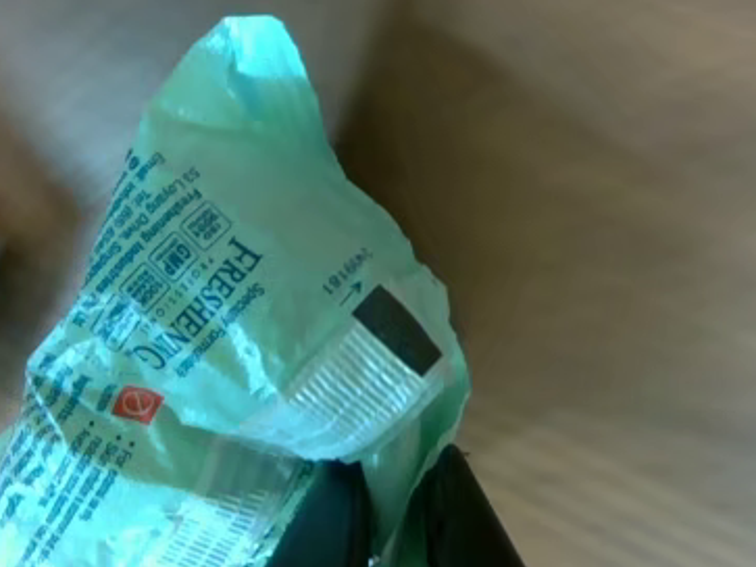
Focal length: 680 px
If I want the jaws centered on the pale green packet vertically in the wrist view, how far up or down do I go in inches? 1.0 inches up
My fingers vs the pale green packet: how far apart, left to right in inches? 0.7 inches to the left
